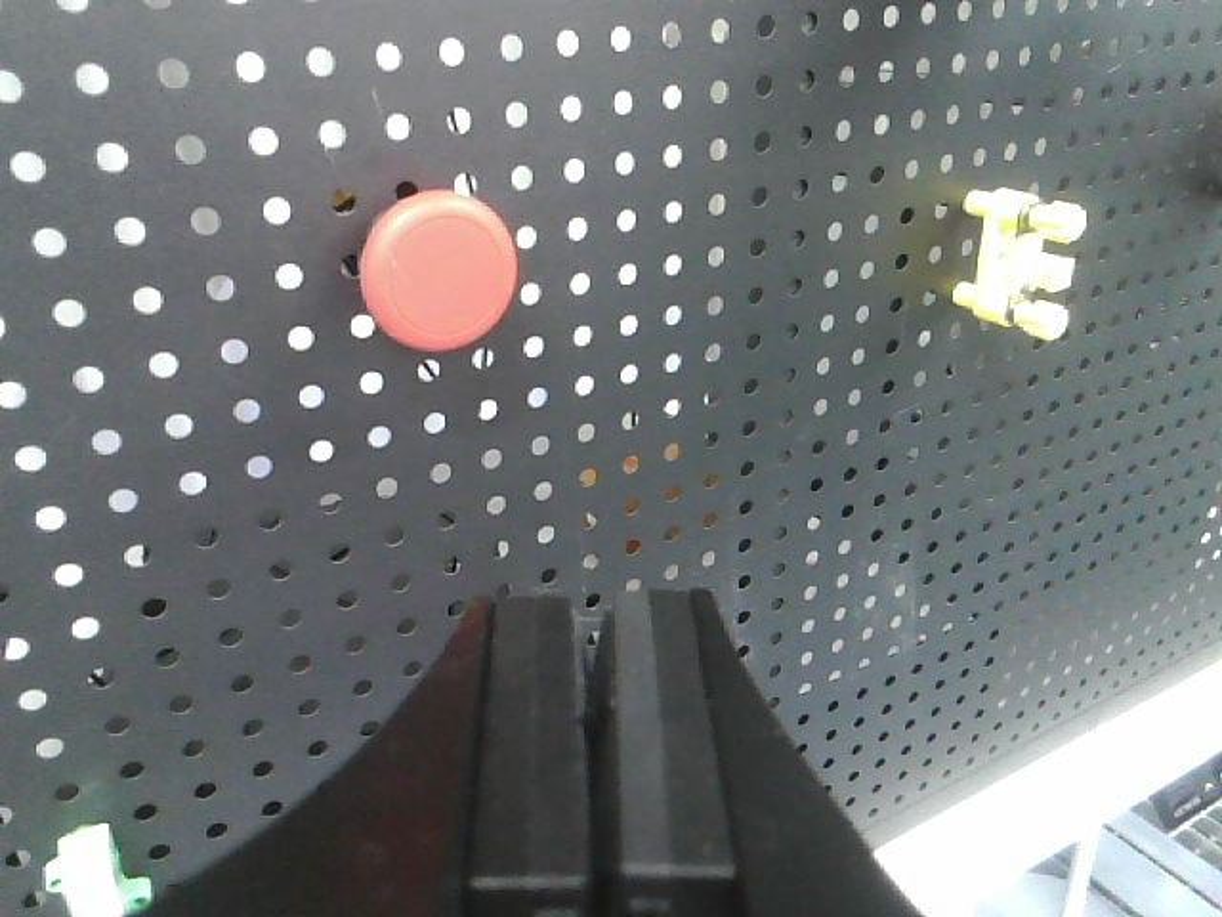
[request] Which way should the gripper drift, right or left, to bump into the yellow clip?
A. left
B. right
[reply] B
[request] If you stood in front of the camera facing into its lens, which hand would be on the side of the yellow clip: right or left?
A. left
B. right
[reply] A
